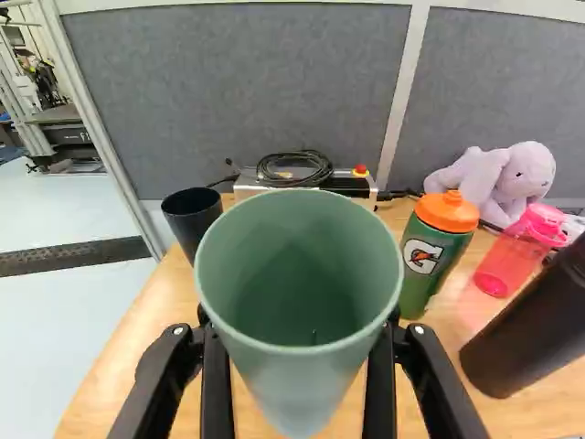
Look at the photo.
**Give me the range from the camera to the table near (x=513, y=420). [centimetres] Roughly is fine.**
About 26 cm.

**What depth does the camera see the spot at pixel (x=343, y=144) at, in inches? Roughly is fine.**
The spot at pixel (x=343, y=144) sits about 26 in away.

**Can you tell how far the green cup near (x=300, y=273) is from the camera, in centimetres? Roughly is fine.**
I'd say 15 cm.

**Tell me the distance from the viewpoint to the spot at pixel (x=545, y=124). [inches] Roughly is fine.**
About 25 in.

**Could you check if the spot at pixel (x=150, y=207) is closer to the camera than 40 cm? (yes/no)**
no

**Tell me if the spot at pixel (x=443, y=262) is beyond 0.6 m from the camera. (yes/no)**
no

